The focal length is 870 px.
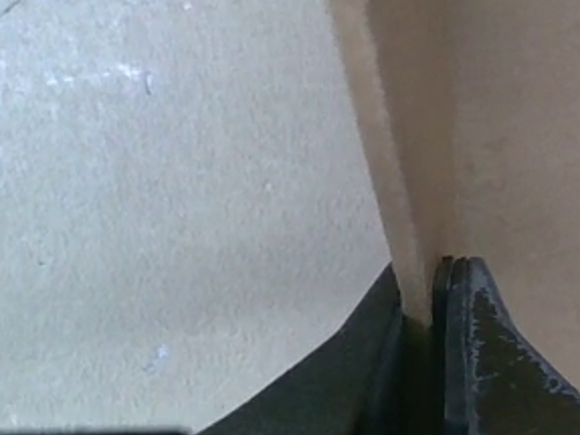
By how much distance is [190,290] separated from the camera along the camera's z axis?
0.194 metres

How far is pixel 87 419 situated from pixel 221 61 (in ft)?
0.271

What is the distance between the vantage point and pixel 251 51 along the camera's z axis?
179mm

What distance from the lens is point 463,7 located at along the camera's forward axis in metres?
0.167

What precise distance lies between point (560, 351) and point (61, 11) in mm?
123

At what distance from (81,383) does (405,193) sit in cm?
10.5

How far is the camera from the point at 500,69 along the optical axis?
0.557ft

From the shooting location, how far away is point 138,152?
187 millimetres

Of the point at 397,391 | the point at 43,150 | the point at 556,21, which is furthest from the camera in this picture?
the point at 43,150

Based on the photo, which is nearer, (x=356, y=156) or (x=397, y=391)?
(x=397, y=391)

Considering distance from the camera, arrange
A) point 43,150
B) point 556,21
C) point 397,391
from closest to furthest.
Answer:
1. point 397,391
2. point 556,21
3. point 43,150

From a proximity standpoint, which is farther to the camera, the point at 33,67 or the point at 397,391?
the point at 33,67

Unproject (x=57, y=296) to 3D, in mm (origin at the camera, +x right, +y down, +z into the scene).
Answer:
(-46, 16, 198)

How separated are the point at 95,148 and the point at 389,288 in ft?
0.272

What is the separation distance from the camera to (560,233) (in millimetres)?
177

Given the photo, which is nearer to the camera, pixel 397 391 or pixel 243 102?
pixel 397 391

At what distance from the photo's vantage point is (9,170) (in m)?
0.191

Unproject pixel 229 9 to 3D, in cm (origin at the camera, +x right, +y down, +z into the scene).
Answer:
(-1.2, -4.1, 17.7)

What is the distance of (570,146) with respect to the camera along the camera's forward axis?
0.566 feet

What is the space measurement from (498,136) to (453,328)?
0.244ft

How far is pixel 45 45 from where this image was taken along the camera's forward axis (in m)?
0.183

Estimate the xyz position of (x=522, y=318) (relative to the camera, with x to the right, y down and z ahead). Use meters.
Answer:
(0.049, 0.022, 0.183)

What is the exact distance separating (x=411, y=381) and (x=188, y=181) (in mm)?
97
